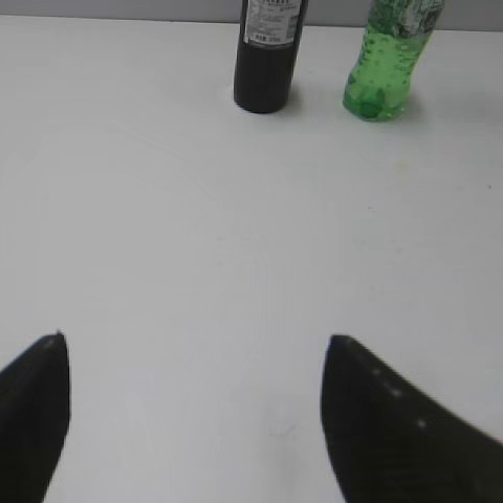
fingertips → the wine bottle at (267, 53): 42.3 cm
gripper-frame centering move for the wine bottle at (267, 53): 7.3 cm right, 5.9 cm up
